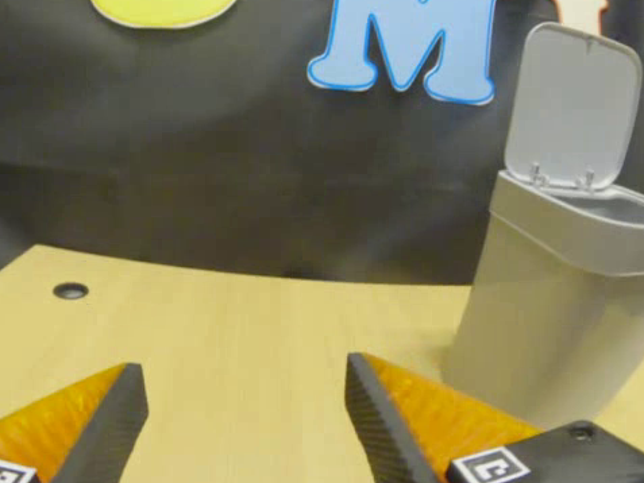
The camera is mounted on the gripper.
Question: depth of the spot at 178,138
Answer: 0.591 m.

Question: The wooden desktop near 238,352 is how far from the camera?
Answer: 0.507 m.

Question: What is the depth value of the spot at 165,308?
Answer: 0.568 m.

